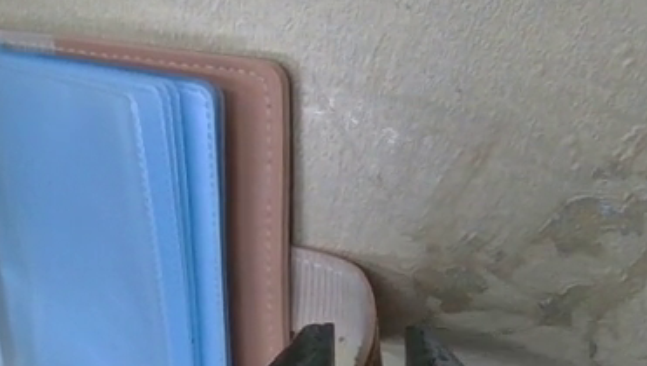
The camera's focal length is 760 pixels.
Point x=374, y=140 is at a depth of 6.0 in.
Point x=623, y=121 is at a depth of 5.2 in.
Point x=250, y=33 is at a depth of 6.2 in.
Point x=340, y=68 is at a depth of 6.0 in.
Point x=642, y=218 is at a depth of 5.4 in.
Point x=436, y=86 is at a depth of 5.7 in.
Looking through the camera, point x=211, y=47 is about 6.4 in away.
